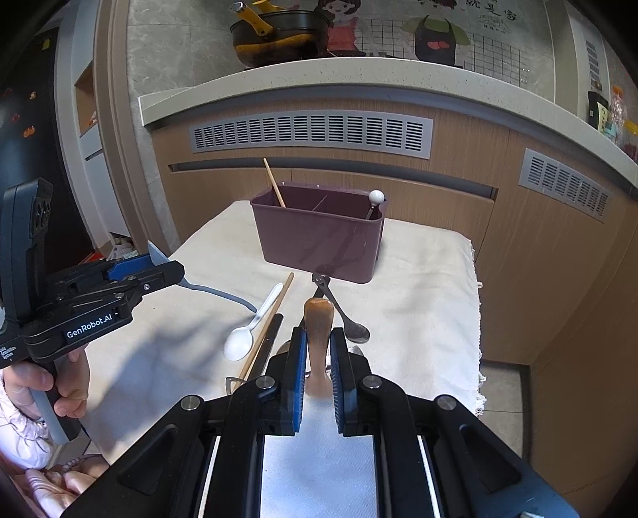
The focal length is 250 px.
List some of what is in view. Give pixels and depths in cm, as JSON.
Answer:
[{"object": "maroon plastic divided caddy", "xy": [319, 243], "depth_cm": 33.0}, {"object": "brown wooden spoon", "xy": [318, 331], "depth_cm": 12.0}, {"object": "wooden chopstick", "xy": [277, 303], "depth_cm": 32.5}, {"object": "white plastic spoon", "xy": [239, 343], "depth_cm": 27.6}]

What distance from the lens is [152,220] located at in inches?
26.67

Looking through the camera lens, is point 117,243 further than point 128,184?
Yes

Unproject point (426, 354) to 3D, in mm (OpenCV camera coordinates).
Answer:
(121, 93, 244)

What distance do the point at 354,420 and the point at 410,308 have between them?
0.258 m

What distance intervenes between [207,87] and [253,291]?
1.570ft

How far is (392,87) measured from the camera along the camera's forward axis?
32.7cm

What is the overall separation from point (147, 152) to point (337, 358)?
837 mm

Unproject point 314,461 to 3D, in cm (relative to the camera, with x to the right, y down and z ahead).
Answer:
(-0.3, 17.0, 17.1)

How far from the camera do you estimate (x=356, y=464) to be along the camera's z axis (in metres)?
0.166

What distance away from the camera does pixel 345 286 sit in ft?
1.137

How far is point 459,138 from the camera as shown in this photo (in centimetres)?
34.2

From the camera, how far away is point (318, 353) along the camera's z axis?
0.132 meters

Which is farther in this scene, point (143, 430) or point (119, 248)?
point (119, 248)

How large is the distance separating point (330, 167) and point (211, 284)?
0.331m

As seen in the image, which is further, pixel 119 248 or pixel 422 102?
pixel 119 248

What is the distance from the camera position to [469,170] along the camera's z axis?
36.9 cm

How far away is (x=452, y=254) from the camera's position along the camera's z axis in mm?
379
